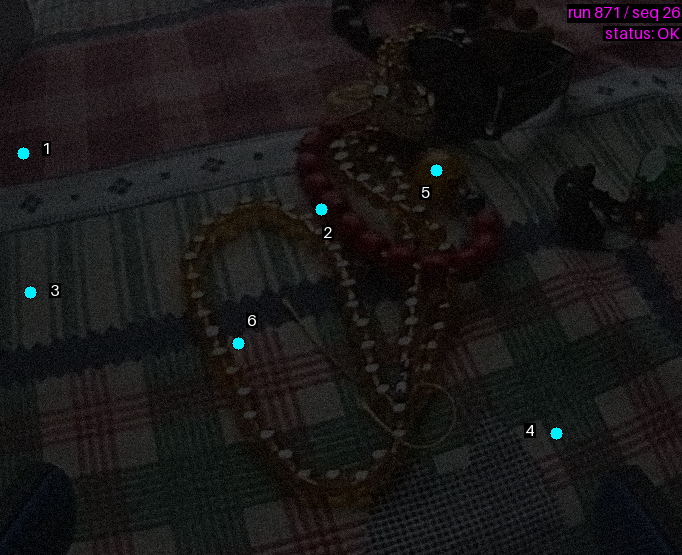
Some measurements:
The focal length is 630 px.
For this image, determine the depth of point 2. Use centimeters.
Judging by eye, point 2 is 19.8 centimetres from the camera.
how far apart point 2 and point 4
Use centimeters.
The distance from point 2 to point 4 is 9.8 centimetres.
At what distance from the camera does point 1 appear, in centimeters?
Judging by eye, point 1 is 21.5 centimetres from the camera.
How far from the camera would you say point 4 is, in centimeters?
From the lens, point 4 is about 16.1 centimetres away.
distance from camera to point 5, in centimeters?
Measured from the camera, point 5 is 20.1 centimetres away.
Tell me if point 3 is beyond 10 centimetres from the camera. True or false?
true
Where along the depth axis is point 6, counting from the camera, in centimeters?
Looking through the camera, point 6 is about 17.5 centimetres away.
